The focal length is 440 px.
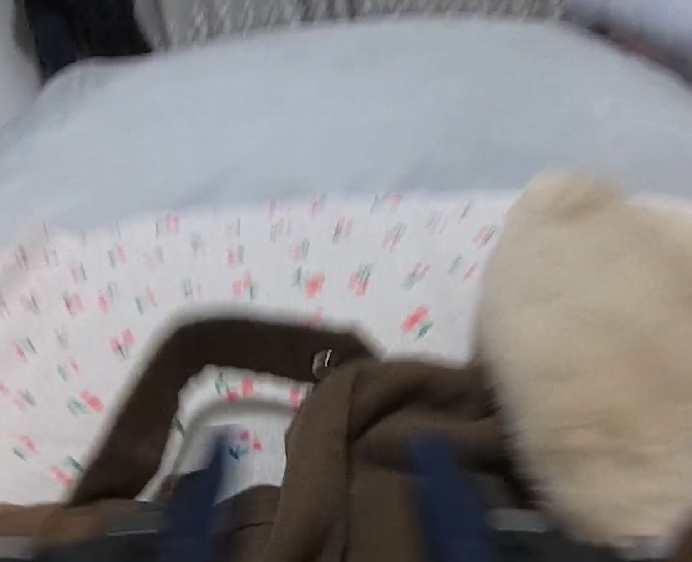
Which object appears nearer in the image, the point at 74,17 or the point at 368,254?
the point at 368,254

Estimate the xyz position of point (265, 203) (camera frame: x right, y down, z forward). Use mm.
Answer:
(-59, -57, 317)

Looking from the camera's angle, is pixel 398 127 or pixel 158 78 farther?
pixel 158 78

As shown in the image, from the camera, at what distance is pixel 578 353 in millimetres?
113

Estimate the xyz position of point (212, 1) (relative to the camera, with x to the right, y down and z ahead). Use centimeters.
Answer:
(-57.3, -126.7, 161.7)

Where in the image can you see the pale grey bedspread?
(309, 113)

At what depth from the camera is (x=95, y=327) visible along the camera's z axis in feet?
0.747

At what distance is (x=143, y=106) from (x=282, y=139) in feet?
1.183

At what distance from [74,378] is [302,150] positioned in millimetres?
275

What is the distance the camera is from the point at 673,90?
0.552m

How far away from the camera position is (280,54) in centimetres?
75.1

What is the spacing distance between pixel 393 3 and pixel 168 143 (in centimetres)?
166.0

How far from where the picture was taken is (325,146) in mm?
390

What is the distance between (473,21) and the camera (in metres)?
0.916

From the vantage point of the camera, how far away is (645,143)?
37.8cm

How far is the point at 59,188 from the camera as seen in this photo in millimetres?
425

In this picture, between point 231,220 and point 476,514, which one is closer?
point 476,514

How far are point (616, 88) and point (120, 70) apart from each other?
110.9 cm
